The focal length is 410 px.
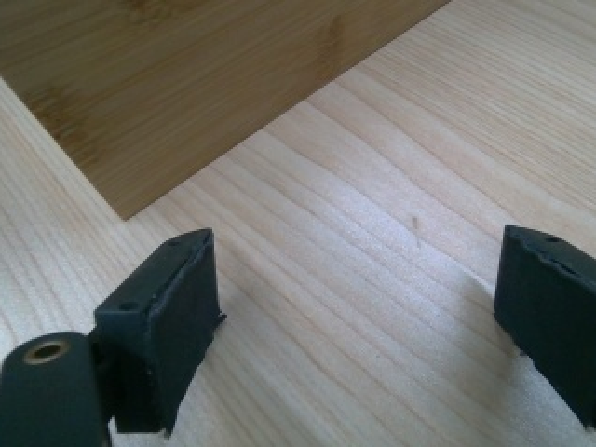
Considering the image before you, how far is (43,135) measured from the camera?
5.42 inches

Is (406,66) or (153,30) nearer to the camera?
(153,30)

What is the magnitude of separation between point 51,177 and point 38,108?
53 mm

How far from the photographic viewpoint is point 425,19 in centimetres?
16.0

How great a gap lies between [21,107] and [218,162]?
76mm

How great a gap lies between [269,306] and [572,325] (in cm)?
6.6

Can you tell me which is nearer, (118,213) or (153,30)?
(153,30)

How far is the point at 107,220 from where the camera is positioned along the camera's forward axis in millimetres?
120

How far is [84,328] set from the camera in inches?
4.10

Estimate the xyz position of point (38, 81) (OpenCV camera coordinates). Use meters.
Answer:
(-0.049, -0.027, 0.079)

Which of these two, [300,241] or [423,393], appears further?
[300,241]

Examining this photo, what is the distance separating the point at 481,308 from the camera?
0.101 metres

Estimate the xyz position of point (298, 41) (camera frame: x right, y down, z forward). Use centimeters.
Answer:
(0.0, -5.4, 12.1)

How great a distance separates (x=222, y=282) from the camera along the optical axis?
10.8 cm

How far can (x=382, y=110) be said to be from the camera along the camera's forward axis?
13.6 centimetres

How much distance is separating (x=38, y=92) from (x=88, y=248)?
4.8cm

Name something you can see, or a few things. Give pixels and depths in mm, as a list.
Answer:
- box (159, 75): 97 mm

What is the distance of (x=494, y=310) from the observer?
0.325ft
